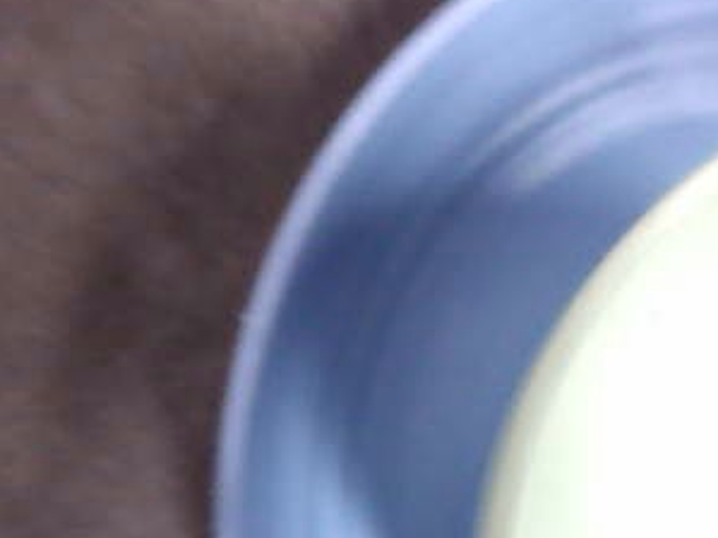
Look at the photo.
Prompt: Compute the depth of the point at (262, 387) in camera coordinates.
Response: 6.1 inches

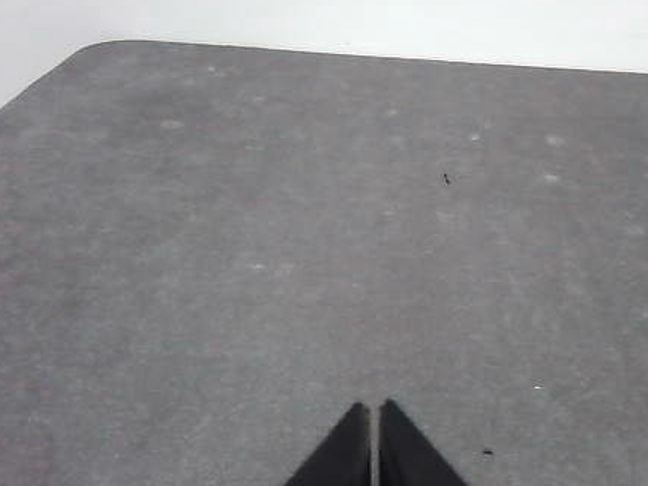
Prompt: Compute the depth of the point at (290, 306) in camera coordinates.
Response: 13.5 inches

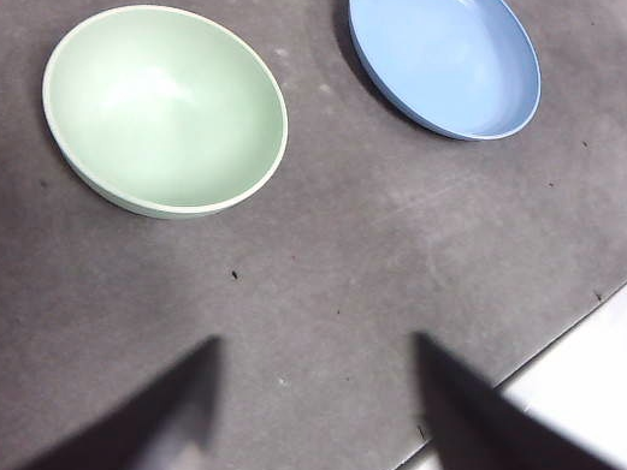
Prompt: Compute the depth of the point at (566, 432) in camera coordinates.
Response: 16.1 inches

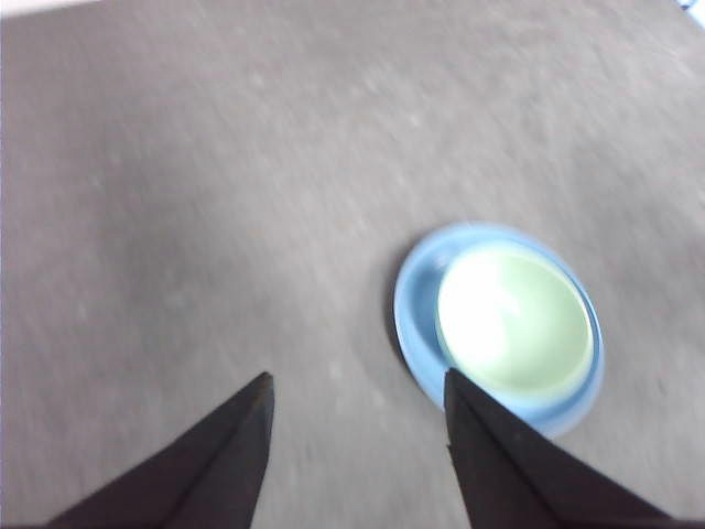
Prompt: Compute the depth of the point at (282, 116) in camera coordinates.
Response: 20.8 inches

